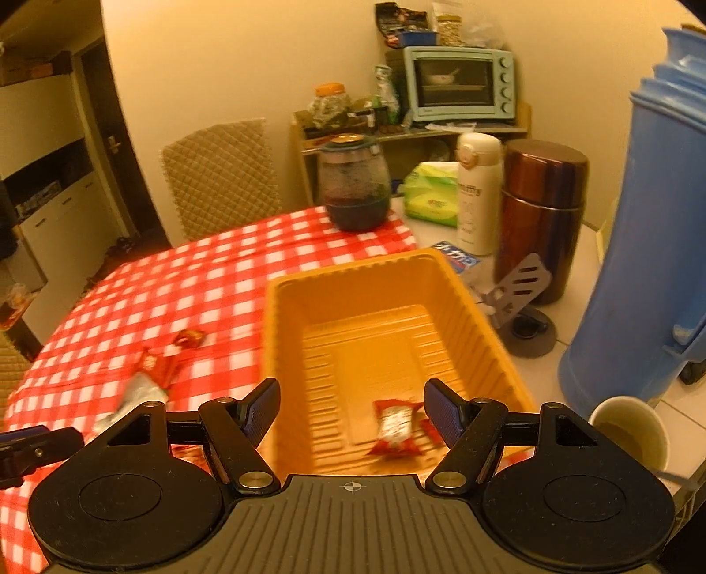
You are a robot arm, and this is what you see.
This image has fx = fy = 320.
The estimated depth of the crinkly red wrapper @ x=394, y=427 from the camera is 0.265 m.
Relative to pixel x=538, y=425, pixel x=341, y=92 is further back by 0.997 m.
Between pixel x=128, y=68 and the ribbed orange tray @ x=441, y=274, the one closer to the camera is the ribbed orange tray @ x=441, y=274.
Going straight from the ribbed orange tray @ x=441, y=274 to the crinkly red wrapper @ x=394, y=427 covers 0.186 m.
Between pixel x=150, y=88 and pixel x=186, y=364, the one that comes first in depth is pixel x=186, y=364.
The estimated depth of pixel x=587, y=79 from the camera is 0.626 m.
